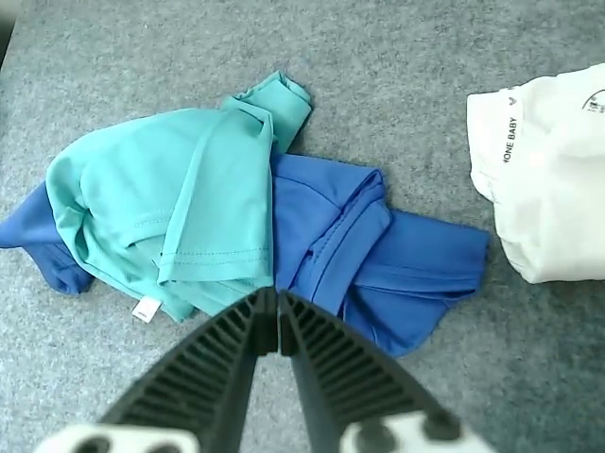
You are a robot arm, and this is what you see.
Please compute the straight-line distance between the spot at (367, 85) and the spot at (587, 173). In cm, please. 15.7
What distance separates the spot at (367, 85) from the camera? In cm, please. 31.5
Between the spot at (596, 13) and the spot at (473, 232), what's the distance? In cm, please. 16.9
Identify the one closer to the camera: the spot at (596, 13) or the spot at (17, 25). spot at (596, 13)
Relative to the camera, is the spot at (565, 17) farther off than the spot at (587, 173)? Yes
